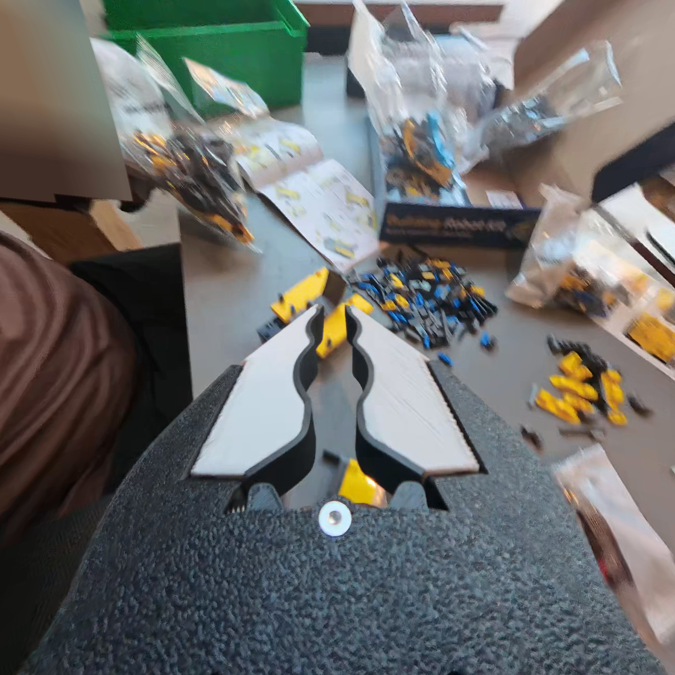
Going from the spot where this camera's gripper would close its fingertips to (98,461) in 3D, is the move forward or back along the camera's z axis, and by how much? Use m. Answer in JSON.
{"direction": "forward", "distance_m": 0.146}

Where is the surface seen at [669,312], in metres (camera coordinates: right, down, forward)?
(0.397, -0.030, 0.338)

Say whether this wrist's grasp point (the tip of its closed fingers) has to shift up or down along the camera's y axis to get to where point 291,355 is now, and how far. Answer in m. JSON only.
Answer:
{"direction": "down", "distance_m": 0.020}

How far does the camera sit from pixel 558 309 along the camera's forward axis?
33.1 centimetres

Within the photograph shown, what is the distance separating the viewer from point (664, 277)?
14.49 inches

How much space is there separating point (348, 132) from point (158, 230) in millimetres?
1151

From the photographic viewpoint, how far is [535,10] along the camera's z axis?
102.79 inches

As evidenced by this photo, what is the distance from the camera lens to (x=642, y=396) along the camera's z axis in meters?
0.286

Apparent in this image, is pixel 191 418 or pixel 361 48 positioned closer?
pixel 191 418

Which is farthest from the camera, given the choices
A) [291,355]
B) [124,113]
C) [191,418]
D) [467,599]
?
[124,113]

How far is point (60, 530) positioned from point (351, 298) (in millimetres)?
288

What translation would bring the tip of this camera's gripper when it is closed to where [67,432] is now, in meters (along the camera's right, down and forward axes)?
(-0.269, 0.109, 0.130)

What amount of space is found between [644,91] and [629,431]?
0.377 metres

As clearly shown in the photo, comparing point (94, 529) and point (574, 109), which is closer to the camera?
point (94, 529)

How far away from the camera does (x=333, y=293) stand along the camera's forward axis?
0.882ft

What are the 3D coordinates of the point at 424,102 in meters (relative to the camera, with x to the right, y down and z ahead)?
(0.140, -0.380, 0.457)

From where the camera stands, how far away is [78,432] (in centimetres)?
29.0

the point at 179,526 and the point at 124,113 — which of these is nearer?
the point at 179,526

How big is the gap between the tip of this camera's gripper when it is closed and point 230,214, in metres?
0.212

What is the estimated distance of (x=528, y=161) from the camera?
41.4 cm

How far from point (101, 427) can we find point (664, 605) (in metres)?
0.509

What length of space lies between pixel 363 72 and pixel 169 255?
395mm

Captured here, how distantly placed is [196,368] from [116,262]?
0.320 metres

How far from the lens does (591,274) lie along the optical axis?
0.995 ft

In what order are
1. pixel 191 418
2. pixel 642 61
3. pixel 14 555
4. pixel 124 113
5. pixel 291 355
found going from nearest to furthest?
pixel 191 418, pixel 291 355, pixel 14 555, pixel 124 113, pixel 642 61

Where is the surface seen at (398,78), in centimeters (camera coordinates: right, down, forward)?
(8.7, -37.0, 40.4)

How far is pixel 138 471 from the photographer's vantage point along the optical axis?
0.063 metres
